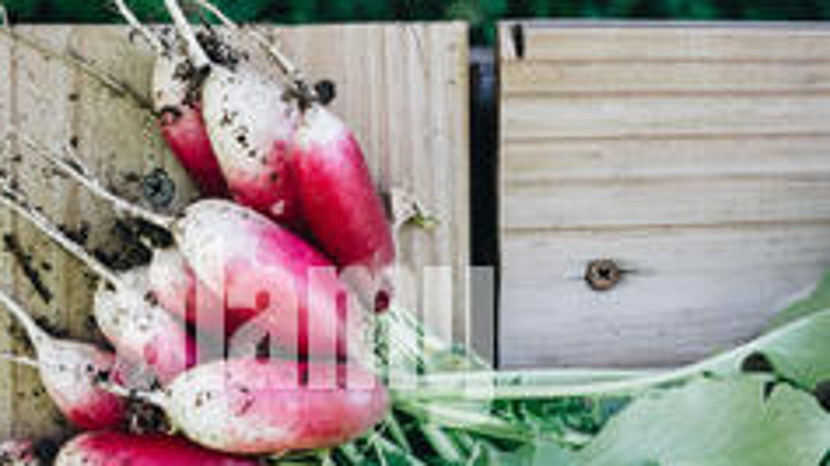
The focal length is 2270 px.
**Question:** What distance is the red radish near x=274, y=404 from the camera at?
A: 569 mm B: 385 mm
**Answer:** A: 569 mm

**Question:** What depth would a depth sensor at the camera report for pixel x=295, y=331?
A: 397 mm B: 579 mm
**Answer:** B: 579 mm

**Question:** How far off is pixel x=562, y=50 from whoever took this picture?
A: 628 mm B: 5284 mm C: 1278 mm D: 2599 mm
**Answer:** A: 628 mm

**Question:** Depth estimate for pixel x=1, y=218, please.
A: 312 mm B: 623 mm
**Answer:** B: 623 mm

